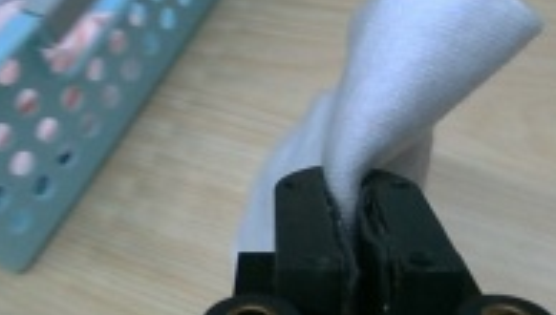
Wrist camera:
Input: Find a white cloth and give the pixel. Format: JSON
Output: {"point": [402, 70]}
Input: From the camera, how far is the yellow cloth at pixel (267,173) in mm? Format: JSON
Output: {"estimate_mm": null}
